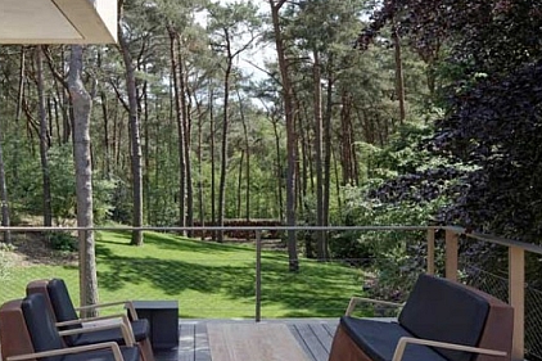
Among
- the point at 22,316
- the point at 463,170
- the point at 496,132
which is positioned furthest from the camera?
the point at 463,170

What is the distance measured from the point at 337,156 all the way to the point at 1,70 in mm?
12440

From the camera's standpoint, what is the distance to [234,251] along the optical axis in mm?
22666

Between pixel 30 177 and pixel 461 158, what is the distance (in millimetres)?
19442

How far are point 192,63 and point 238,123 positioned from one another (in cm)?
868

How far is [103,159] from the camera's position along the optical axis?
28104 mm

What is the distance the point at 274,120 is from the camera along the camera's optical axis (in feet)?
91.4

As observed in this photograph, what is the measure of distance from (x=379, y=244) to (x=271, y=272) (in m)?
6.07

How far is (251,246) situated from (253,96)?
19.5 feet

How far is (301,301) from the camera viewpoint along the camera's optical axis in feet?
55.1

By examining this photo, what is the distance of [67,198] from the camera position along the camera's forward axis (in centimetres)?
2301

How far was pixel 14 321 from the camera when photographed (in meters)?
4.07

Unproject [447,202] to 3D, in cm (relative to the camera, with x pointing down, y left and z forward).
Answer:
(23, -179, 852)

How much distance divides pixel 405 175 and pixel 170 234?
20.8 meters

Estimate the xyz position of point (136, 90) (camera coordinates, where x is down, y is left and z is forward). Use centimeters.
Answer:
(-252, 377, 2297)

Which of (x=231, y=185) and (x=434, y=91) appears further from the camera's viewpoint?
(x=231, y=185)

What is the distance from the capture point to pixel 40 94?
21350mm

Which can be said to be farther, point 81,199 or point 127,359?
point 81,199

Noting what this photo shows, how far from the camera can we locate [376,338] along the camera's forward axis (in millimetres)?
4872

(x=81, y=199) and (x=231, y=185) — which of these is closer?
(x=81, y=199)

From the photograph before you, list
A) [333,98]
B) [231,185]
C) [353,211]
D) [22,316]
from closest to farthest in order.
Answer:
[22,316]
[353,211]
[333,98]
[231,185]

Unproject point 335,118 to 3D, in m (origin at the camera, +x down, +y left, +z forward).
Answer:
(-2.22, -2.32, 30.09)

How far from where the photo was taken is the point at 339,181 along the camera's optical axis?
3018 centimetres
